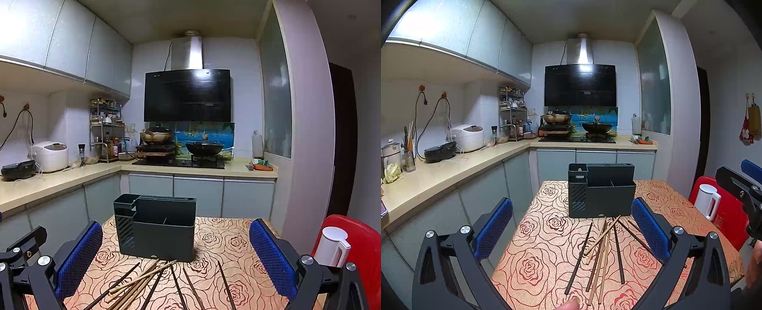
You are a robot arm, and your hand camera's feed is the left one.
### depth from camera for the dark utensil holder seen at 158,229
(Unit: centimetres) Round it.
42 centimetres

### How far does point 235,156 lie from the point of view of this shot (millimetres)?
1784 millimetres

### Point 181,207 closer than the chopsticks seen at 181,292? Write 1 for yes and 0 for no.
0

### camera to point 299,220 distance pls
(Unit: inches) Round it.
37 inches

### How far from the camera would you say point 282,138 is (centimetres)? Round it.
115 centimetres

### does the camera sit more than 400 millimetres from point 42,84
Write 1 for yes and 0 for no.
1

